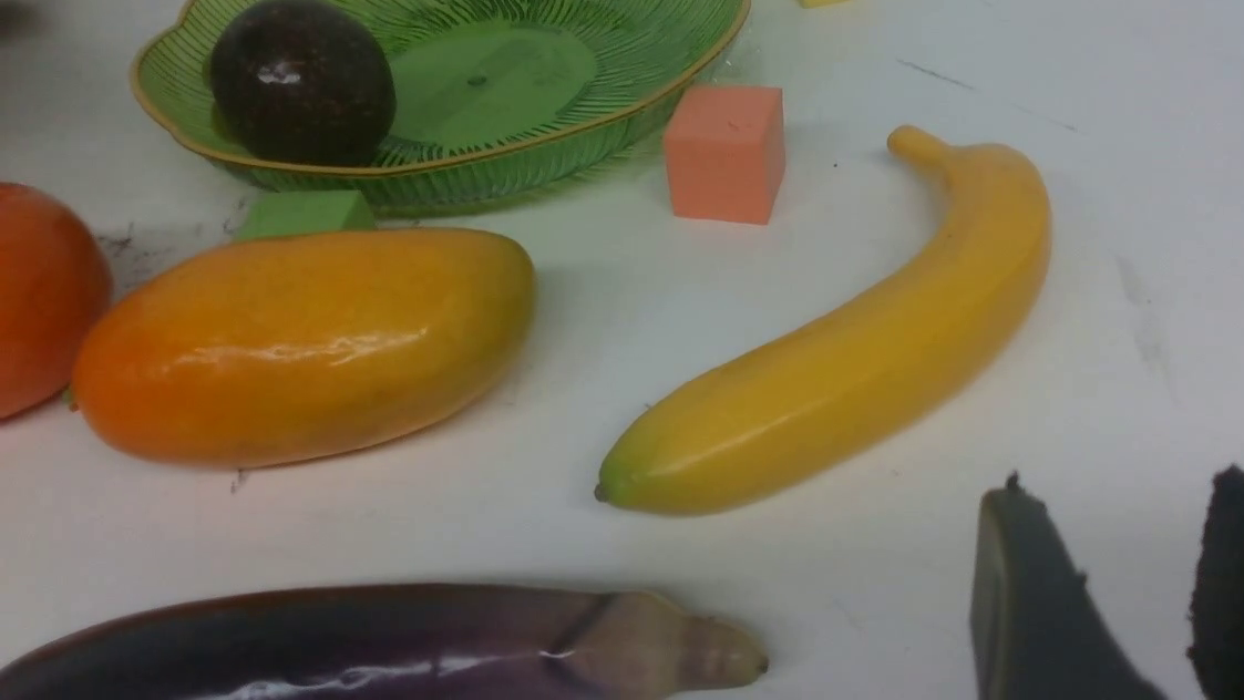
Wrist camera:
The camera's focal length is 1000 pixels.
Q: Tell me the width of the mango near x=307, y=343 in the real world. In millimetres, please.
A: Looks like 61 millimetres.
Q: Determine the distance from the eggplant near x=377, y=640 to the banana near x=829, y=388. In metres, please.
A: 0.120 metres or so.
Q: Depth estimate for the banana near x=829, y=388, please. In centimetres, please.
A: Around 25.8 centimetres.
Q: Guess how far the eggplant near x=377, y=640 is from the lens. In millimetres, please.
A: It's about 210 millimetres away.
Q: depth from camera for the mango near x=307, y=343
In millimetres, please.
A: It's about 258 millimetres away.
